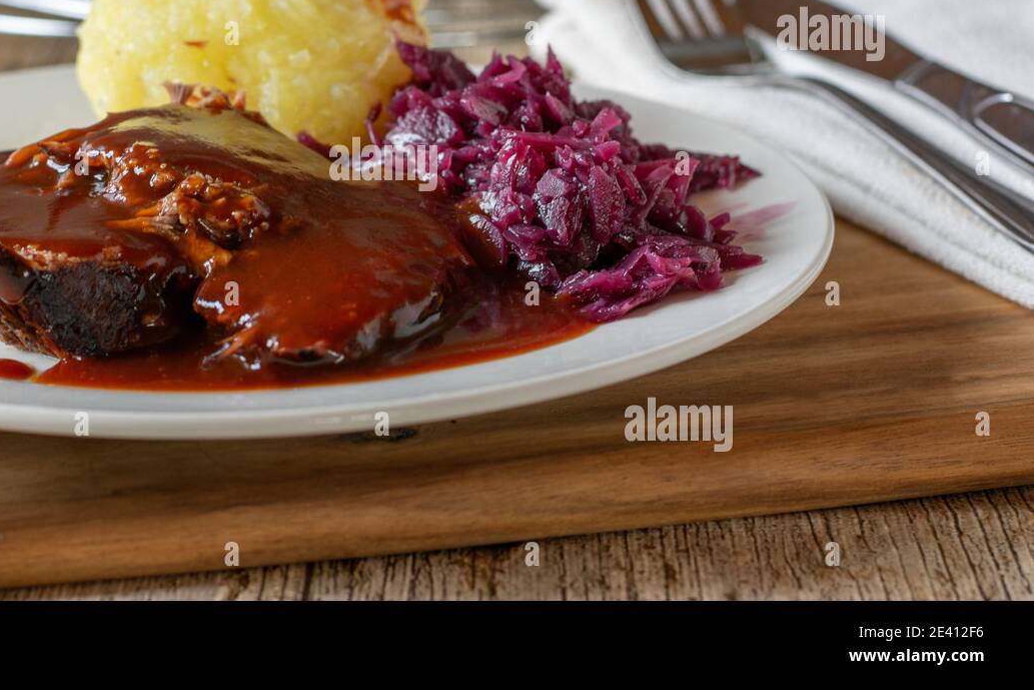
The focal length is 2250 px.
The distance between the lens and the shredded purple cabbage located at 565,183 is 0.448 m.
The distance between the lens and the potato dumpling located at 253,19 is 0.530 m.
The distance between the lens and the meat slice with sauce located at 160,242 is 0.416 m.
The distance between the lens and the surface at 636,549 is 0.413 m.
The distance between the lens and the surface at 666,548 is 0.413 m.
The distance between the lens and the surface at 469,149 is 0.474 m.
